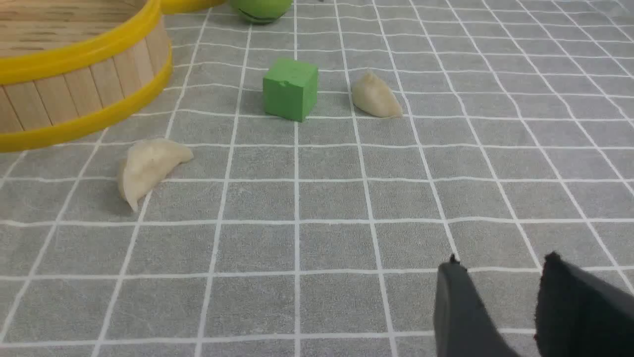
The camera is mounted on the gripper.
depth of the surface at (58, 211)
[metres]
Answer:
0.282
depth of the surface at (259, 62)
[metres]
Answer:
0.437
depth of the surface at (567, 179)
[metres]
Answer:
0.332
